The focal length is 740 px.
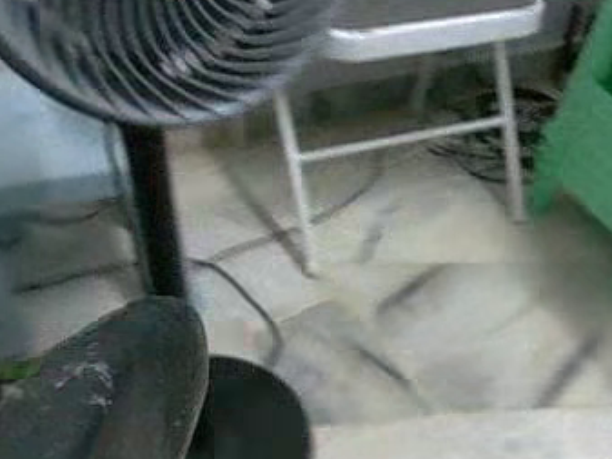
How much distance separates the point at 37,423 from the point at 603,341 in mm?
1113

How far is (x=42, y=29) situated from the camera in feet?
1.504

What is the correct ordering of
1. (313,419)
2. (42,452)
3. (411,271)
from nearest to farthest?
(42,452) < (313,419) < (411,271)

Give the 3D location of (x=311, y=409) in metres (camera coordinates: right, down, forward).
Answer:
(0.007, 0.241, 0.978)

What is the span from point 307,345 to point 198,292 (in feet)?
0.635

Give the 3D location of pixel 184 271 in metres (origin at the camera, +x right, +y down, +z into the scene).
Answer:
(-0.121, 0.044, 0.763)

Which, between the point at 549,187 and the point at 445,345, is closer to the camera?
the point at 445,345

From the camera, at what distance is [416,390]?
998mm

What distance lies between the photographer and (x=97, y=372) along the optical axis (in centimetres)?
7.3

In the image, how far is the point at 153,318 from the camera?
8.8cm

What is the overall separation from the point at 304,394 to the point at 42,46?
0.648 meters

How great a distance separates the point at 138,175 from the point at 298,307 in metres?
0.488

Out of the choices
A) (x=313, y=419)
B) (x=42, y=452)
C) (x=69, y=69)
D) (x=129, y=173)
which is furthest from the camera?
(x=313, y=419)

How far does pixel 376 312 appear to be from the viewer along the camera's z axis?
1109 mm

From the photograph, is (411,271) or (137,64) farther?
(411,271)

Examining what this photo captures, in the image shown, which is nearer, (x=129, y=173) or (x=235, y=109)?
(x=235, y=109)

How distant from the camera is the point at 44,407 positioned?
2.70 inches

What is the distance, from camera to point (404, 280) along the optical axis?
3.821 ft

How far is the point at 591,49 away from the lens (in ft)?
3.655

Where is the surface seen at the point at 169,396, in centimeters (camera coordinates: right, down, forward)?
(-1.6, 2.0, 8.8)

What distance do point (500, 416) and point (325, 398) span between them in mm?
238

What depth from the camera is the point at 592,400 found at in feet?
3.221

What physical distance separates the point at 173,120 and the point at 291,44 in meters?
0.098
